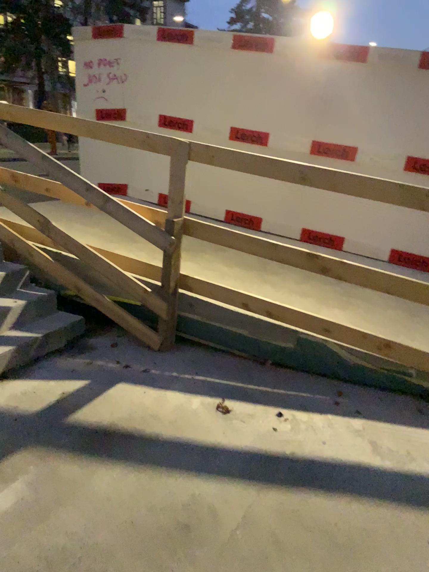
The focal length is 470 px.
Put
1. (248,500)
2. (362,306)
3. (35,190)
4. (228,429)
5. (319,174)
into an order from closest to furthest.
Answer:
(248,500) → (228,429) → (319,174) → (362,306) → (35,190)

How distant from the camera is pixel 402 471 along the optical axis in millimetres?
2254

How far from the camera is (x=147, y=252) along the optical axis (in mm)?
4168

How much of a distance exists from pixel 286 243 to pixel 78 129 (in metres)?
1.75

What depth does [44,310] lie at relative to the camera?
12.3 ft

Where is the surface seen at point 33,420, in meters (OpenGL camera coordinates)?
(-1.01, -0.79, -2.66)

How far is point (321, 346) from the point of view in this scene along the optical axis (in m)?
3.17

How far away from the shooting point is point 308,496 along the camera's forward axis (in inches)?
82.5

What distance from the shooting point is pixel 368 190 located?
2768mm

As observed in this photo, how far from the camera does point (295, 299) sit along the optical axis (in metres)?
3.72

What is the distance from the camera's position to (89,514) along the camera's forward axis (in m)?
2.00

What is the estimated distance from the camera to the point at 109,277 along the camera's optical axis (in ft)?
11.8

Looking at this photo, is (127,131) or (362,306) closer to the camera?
(127,131)

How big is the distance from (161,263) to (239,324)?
73cm

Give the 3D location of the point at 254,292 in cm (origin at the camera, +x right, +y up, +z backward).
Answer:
(33, -10, -380)

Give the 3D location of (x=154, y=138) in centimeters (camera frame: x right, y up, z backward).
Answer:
(-41, 98, -327)

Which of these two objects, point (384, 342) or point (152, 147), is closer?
point (384, 342)

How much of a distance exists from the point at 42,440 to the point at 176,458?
0.73 meters

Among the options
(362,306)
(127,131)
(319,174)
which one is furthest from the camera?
(362,306)

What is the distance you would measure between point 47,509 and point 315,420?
147 cm

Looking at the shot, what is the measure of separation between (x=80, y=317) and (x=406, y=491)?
2774mm

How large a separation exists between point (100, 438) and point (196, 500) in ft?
2.28

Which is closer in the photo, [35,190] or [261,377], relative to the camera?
[261,377]
